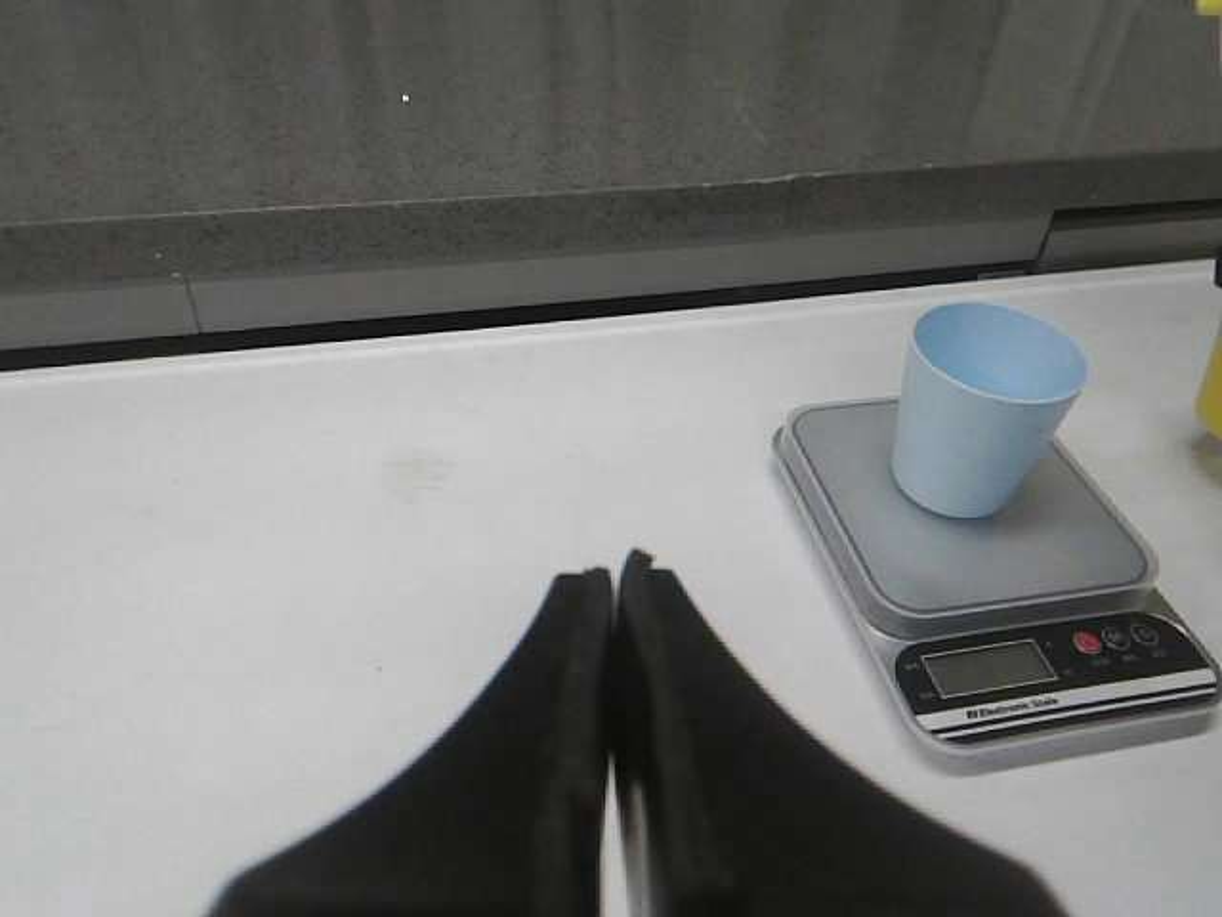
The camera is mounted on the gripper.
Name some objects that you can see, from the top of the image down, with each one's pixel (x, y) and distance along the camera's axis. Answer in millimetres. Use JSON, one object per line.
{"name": "light blue cup", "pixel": [986, 388], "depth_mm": 459}
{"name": "gray electronic scale", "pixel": [1033, 629], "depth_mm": 422}

